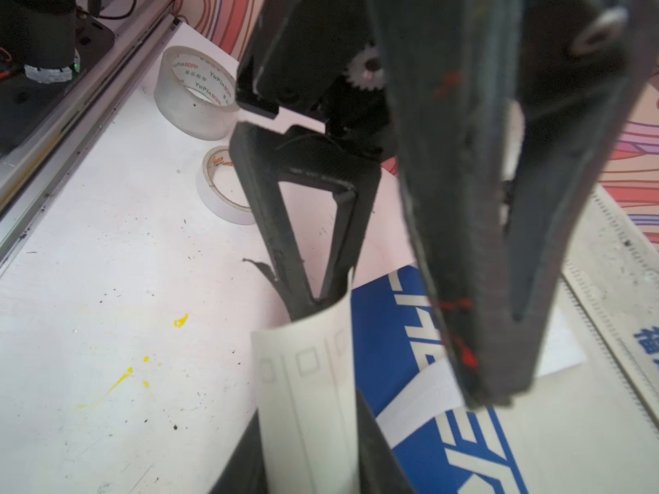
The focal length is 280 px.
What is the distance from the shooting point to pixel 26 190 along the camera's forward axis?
0.684ft

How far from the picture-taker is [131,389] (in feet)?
0.648

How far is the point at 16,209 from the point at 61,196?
0.096 ft

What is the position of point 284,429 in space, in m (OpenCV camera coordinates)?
(-0.011, 0.042, 0.068)

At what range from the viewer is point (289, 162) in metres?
0.112

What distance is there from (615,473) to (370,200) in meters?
0.155

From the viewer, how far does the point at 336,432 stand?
0.071 metres

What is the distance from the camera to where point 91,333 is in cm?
19.7

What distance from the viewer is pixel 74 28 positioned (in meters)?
0.241

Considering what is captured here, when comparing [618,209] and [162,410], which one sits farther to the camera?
[162,410]

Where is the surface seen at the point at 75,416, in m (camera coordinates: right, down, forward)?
(-0.168, 0.105, 0.173)

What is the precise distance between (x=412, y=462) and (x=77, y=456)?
0.208m

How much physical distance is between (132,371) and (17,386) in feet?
0.201

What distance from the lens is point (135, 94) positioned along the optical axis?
12.29 inches

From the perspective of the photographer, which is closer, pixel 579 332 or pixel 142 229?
pixel 579 332

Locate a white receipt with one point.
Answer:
[304,406]

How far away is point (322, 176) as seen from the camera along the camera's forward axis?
0.120 m

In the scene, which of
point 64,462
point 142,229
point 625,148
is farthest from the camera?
point 625,148
